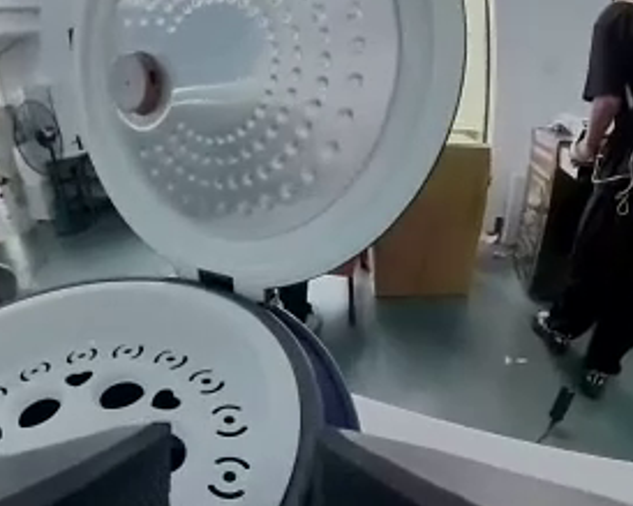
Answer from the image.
### Which would the camera see as farther away: the spot at pixel (483, 204) or the spot at pixel (349, 216)?
the spot at pixel (483, 204)

### In the actual world, the spot at pixel (534, 139) is how far from the spot at pixel (326, 77)?
2.21 m

### does the spot at pixel (322, 21) sit further than 0.096 m away from the lens
yes

### What's the range from the camera to the spot at pixel (326, 77)?
0.16 m

### Which sits in front relative to the camera, the spot at pixel (534, 139) or the spot at pixel (5, 218)?
the spot at pixel (534, 139)

### From where this photo was taken, how far away is the spot at pixel (47, 112)?
2.89 m

### How far would I have to move to get from the spot at pixel (322, 21) to the spot at pixel (349, 216) in a straight line?
0.09 m

